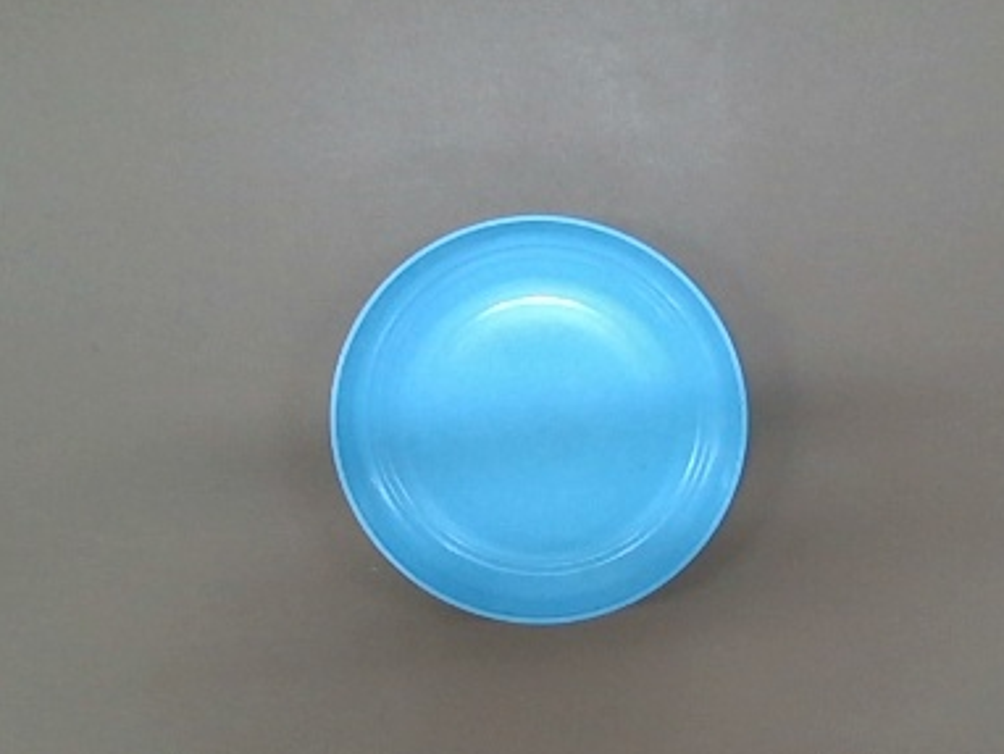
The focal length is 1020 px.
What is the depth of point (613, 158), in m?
0.488
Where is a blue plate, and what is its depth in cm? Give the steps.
Location: (540, 392)
Endpoints: (332, 419), (745, 419)
Size in pixels = 745 - 332 = 413 px
Actual size ≈ 19.6 cm
Depth = focal length * actual size / size in pixels = 1020 * 19.6 / 413 = 48.4 cm
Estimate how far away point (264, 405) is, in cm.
50.4
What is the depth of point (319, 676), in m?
0.527
